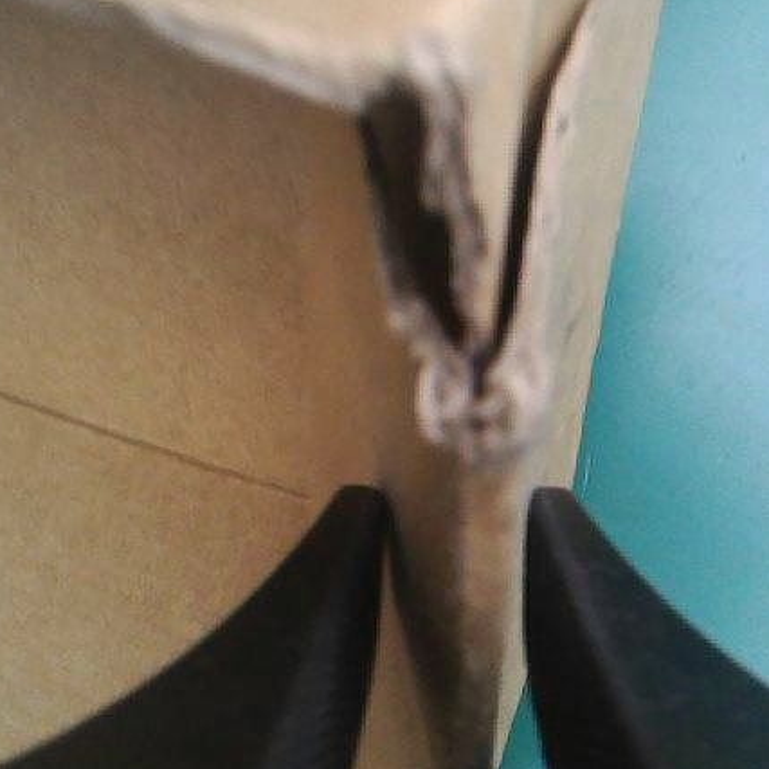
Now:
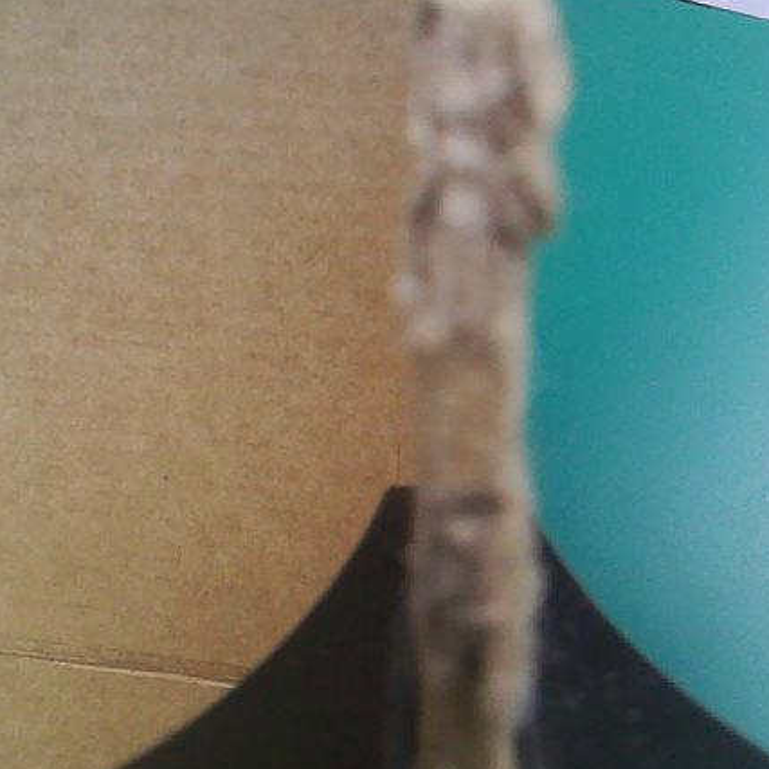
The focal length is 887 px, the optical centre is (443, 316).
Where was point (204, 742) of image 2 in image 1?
on the gripper
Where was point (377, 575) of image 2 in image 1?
on the gripper
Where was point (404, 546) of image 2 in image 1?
on the gripper
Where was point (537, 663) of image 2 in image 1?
on the gripper
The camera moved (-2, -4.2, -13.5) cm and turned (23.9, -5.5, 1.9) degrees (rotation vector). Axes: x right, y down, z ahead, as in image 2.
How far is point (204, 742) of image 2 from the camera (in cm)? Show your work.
Match in image 1: it moves with the camera, so can't triangulate
Estimated depth ~ 6.4 cm
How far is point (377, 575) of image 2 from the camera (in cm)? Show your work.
Match in image 1: it moves with the camera, so can't triangulate
Estimated depth ~ 9.3 cm
